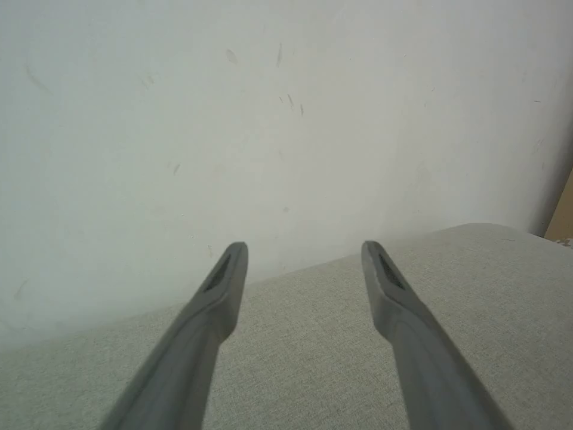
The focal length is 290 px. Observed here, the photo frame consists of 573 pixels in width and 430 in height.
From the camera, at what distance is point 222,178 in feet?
1.40

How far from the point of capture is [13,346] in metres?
0.40

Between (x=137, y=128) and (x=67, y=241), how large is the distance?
16.4cm

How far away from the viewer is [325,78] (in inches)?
16.84

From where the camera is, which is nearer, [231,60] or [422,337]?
[422,337]

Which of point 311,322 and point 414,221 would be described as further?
point 414,221

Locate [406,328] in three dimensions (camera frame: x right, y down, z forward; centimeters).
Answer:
(2.8, 2.7, 6.7)

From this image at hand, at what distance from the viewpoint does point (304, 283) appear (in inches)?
14.24

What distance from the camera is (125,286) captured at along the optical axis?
1.415 ft

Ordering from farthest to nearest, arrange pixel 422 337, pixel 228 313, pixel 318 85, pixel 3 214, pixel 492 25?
pixel 492 25 → pixel 318 85 → pixel 3 214 → pixel 228 313 → pixel 422 337

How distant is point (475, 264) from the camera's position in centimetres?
37.9

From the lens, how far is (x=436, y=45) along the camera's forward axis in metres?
0.48

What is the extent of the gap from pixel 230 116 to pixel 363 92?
0.718 feet

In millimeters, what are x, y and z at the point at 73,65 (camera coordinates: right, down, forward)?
(-223, -156, 316)

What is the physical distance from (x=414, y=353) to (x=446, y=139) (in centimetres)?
62.8

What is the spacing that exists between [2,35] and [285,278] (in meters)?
0.38

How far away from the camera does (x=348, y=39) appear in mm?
417

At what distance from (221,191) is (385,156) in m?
0.30

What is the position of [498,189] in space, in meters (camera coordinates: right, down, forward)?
(0.560, -0.066, 0.725)

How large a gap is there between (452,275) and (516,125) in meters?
0.55

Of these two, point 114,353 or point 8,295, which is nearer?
point 114,353

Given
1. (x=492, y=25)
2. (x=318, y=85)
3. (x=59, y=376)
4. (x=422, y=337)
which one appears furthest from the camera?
(x=492, y=25)

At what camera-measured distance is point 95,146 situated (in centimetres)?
35.3
